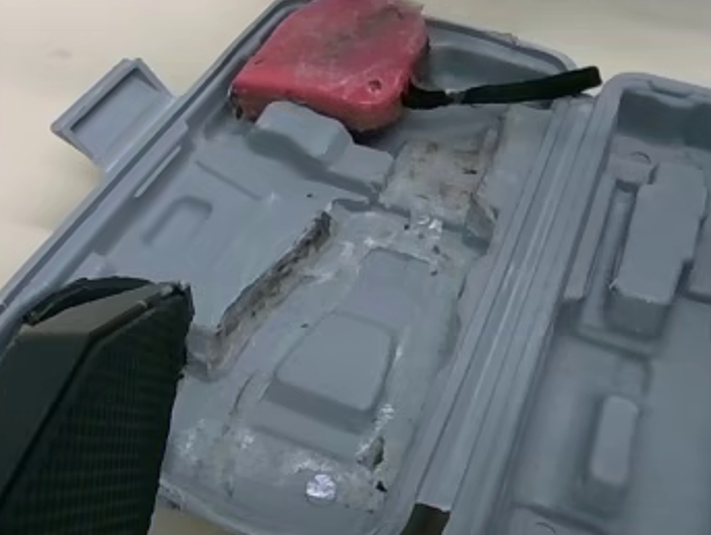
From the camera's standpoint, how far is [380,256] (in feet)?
0.798

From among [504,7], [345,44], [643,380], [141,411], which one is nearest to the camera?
[141,411]

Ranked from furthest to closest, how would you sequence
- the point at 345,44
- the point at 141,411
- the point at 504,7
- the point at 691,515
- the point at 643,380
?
the point at 504,7, the point at 345,44, the point at 643,380, the point at 691,515, the point at 141,411

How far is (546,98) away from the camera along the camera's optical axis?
27.5 cm

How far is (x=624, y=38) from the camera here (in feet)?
1.110

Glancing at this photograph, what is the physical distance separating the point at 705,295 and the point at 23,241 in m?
0.207

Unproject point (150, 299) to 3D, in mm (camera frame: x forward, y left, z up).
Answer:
(92, 23, -4)

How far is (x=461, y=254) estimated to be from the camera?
0.800ft

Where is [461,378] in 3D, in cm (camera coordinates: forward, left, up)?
(20.2, -2.6, -2.8)

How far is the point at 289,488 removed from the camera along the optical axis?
19.4cm

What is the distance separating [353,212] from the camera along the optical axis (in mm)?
254

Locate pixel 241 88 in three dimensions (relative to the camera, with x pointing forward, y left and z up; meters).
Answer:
(0.279, 0.039, 0.061)

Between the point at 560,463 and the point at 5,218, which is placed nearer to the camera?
the point at 560,463

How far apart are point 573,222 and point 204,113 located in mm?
128

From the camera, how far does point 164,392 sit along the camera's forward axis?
9.4 cm

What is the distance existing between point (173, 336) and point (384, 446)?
0.114 meters

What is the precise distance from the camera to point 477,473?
18.4cm

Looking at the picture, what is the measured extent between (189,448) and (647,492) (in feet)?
0.361

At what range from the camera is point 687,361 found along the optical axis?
21.5 cm

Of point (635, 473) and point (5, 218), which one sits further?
point (5, 218)

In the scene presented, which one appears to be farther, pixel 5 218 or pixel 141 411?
pixel 5 218

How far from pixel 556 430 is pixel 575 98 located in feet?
0.415

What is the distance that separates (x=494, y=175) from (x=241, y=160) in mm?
82
